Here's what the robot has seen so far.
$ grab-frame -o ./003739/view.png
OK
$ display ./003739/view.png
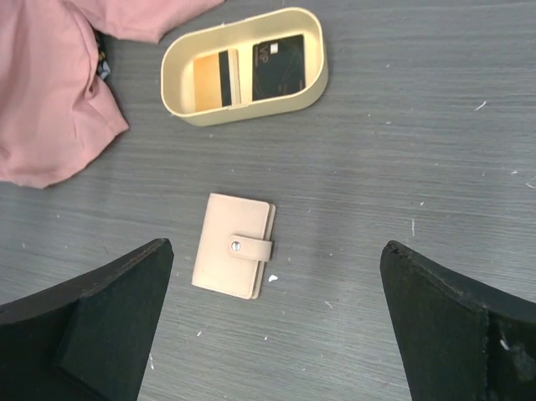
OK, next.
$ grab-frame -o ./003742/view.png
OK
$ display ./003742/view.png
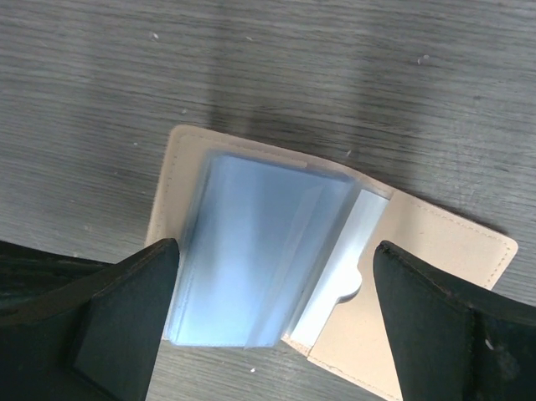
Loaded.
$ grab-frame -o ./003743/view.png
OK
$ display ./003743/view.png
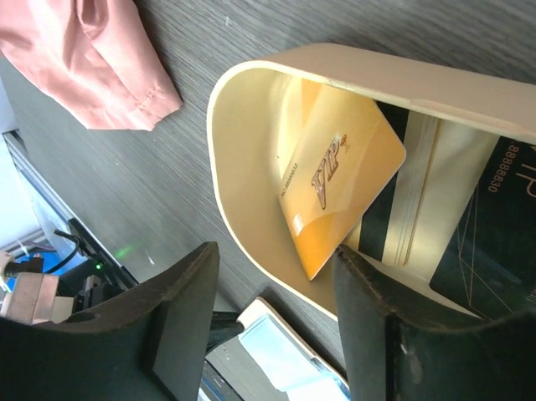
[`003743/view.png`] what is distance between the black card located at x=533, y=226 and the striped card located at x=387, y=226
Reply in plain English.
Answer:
I get 5.4 cm.
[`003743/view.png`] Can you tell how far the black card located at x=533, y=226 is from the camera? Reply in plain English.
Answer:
Looks like 11.7 cm.
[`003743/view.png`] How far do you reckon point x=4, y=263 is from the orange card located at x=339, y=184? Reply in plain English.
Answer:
Looks like 23.2 cm.
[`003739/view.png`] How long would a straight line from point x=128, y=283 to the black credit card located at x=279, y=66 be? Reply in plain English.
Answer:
Roughly 35.9 cm.
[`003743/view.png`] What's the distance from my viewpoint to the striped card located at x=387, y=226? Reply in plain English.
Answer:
15.7 cm.
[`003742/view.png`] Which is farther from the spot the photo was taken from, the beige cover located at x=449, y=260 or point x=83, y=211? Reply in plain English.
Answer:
Point x=83, y=211 is deeper.
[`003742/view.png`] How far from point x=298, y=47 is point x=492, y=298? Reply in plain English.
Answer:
It's about 12.0 cm.
